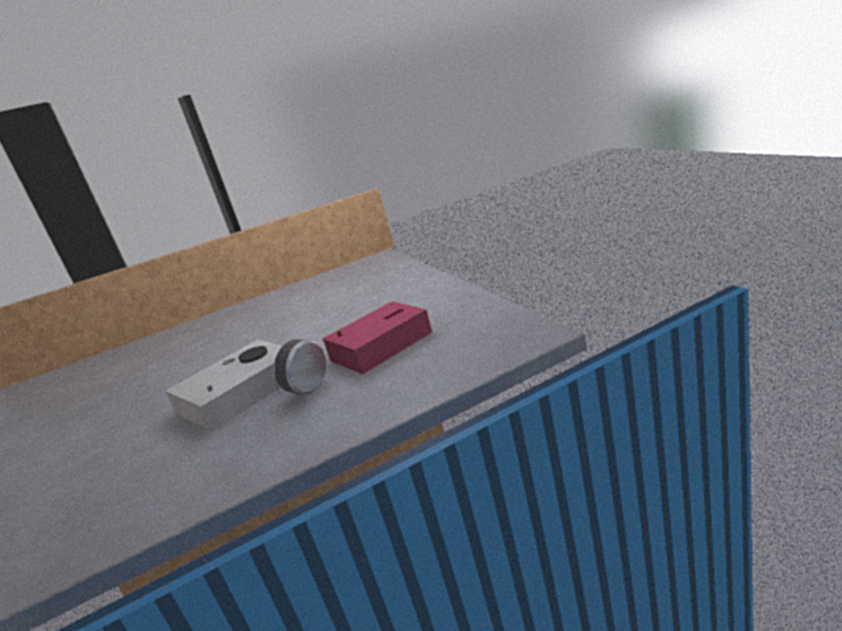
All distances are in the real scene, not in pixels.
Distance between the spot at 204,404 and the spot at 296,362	14.5 cm
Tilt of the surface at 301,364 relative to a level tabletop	90 degrees
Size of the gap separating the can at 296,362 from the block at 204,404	3.4 cm
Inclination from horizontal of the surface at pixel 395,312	2 degrees
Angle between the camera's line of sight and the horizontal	23 degrees
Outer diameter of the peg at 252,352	4.8 cm
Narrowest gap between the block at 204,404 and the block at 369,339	4.5 cm
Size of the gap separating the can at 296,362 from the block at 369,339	2.8 cm
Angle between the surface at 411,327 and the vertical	1 degree
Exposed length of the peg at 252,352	0.6 cm
